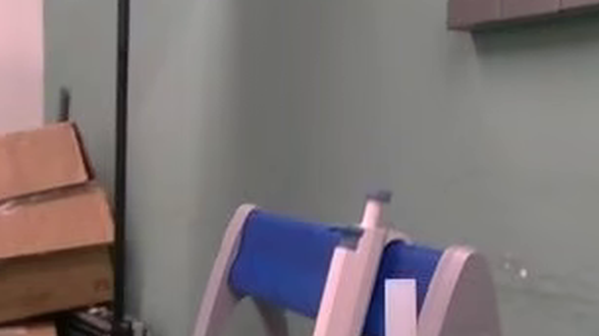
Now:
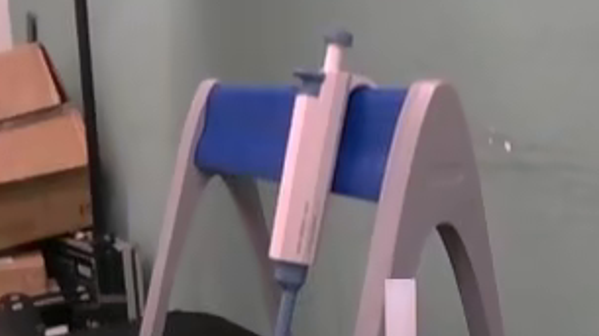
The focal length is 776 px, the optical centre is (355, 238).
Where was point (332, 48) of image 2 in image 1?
[372, 204]
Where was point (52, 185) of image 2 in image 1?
[72, 260]
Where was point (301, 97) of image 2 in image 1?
[340, 249]
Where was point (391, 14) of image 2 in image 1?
[418, 135]
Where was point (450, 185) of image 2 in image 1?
out of view
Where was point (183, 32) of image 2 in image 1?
[214, 126]
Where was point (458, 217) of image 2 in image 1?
out of view
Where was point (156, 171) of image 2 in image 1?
[175, 255]
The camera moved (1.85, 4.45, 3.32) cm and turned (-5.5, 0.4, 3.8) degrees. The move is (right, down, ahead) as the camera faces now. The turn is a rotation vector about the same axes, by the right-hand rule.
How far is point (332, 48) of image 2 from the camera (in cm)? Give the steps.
In image 1: (372, 204)
Lens distortion: small
With the camera's turn undone = (372, 204) rotated by (5.5, -0.4, -3.8) degrees = (362, 128)
Disparity in y = 128 - 48 = 80 px
Pixels from centre = 128 - 238 = -110 px
Depth = (focal length * move down - pixels from centre * move ahead) / disparity = (776 * 4.45 - (-110) * 3.32) / 80 = (3453.2 - (-365.2)) / 80 = 3818.4 / 80 = 47.7 cm
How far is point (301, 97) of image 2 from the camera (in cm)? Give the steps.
In image 1: (340, 249)
Lens distortion: small
With the camera's turn undone = (340, 249) rotated by (5.5, -0.4, -3.8) degrees = (333, 176)
Disparity in y = 176 - 97 = 79 px
Pixels from centre = 176 - 238 = -62 px
Depth = (focal length * move down - pixels from centre * move ahead) / disparity = (776 * 4.45 - (-62) * 3.32) / 79 = (3453.2 - (-205.84)) / 79 = 3659.04 / 79 = 46.3 cm
